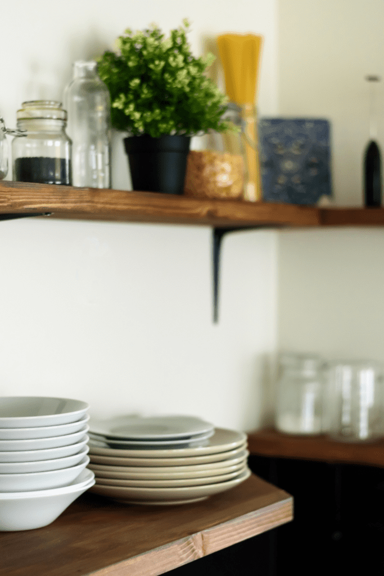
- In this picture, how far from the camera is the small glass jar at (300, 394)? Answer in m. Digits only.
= 2.3
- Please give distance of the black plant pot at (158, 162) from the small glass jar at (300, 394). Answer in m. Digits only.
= 0.7
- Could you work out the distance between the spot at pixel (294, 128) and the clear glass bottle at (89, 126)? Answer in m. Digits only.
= 0.6
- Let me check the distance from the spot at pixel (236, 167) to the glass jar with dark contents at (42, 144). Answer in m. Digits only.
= 0.4
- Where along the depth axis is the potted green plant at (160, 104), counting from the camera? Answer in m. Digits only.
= 1.8
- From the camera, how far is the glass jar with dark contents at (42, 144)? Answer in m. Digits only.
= 1.7
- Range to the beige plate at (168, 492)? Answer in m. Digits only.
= 1.7
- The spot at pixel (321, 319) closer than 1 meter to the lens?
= No
